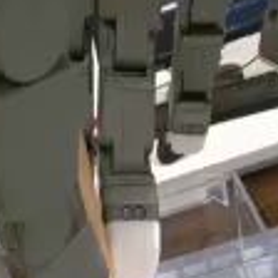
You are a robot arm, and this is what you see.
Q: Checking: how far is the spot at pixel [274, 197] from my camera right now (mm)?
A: 1812 mm
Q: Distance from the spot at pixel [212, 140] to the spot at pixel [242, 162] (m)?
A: 0.087 m
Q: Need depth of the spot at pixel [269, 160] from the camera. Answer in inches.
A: 22.7 in
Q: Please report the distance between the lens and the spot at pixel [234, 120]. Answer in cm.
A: 69.1 cm
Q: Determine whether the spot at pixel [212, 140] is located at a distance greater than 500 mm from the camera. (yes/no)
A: yes
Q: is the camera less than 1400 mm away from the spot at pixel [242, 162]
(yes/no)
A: yes
